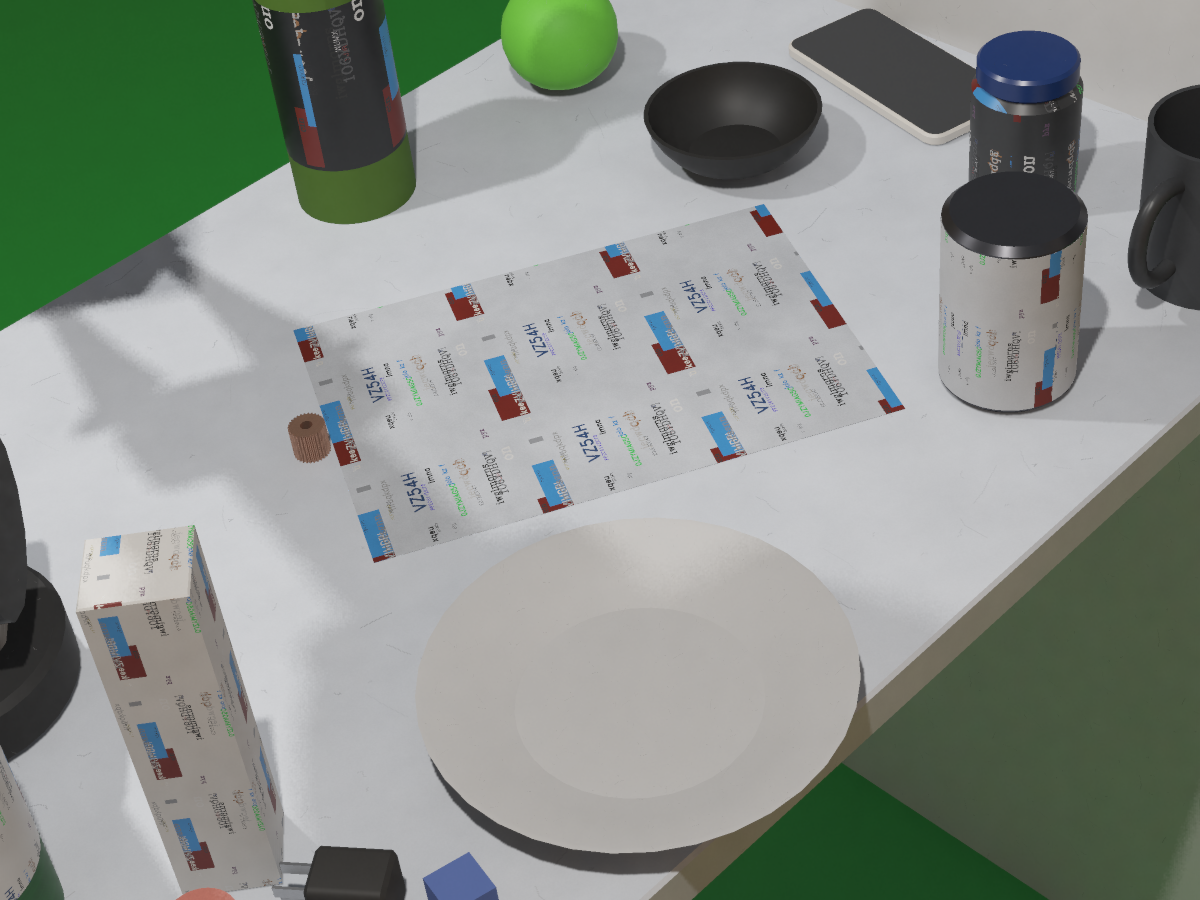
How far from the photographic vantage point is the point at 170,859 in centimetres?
90.2

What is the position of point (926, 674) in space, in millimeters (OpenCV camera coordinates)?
(158, 109, 1004)

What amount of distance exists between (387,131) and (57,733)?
0.447 metres

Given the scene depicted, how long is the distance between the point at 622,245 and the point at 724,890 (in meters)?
0.848

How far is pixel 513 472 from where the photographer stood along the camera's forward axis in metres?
1.110

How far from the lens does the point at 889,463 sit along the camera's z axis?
1.088 m

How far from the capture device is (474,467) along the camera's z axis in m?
1.116

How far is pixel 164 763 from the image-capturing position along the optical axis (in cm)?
86.0

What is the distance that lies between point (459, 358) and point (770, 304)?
18.2 centimetres

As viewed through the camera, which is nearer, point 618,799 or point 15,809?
point 15,809

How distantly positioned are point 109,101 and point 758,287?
2058 millimetres

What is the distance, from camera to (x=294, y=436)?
1121 mm

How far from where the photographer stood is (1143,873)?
1.739m

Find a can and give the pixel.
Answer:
[1010, 290]

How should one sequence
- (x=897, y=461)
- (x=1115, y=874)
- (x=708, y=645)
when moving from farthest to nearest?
(x=1115, y=874), (x=897, y=461), (x=708, y=645)

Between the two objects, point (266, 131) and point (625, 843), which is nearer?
point (625, 843)

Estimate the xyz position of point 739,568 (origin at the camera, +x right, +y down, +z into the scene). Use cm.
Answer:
(6.9, 5.8, 101.8)

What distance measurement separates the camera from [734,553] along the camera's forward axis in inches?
40.26
